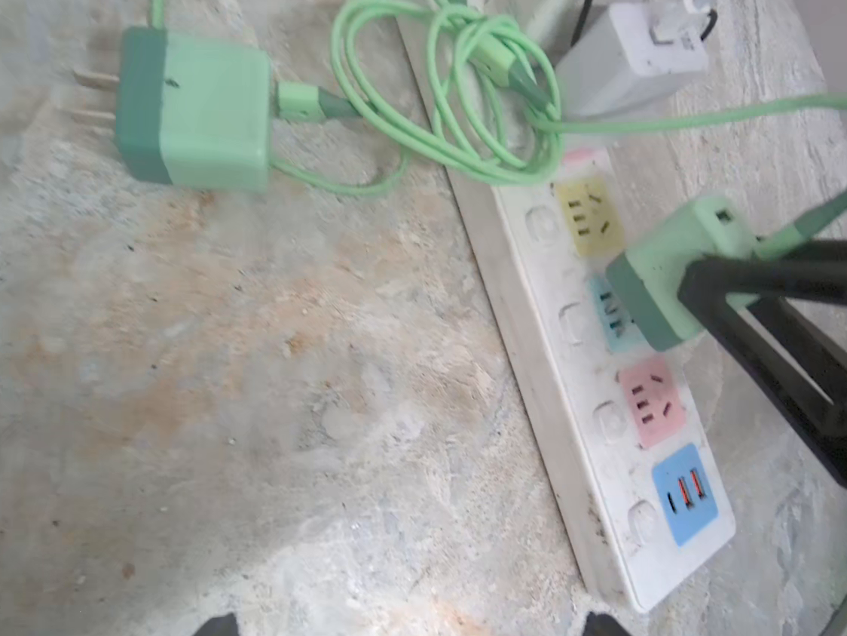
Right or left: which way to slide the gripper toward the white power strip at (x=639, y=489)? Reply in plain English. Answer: Aligning the TCP with the white power strip at (x=639, y=489) requires a shift to the right.
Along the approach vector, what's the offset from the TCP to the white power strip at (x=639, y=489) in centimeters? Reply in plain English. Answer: Depth-wise, along the approach, the white power strip at (x=639, y=489) lies in front of the fingers by 10.7 centimetres.
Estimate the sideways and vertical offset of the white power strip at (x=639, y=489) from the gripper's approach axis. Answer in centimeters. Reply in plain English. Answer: To line the gripper up with the white power strip at (x=639, y=489) in its own frame, it should move 9.7 centimetres right and 6.5 centimetres down.
